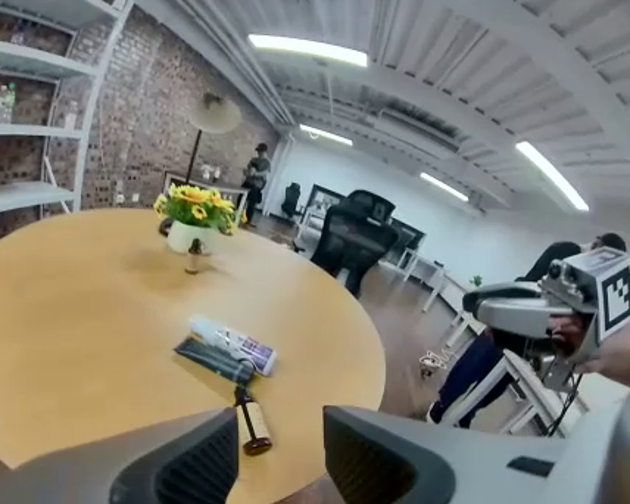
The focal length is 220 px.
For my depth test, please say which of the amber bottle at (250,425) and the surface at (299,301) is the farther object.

surface at (299,301)

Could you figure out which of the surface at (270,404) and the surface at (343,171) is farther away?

surface at (343,171)

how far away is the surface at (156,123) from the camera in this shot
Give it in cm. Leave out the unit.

215.0

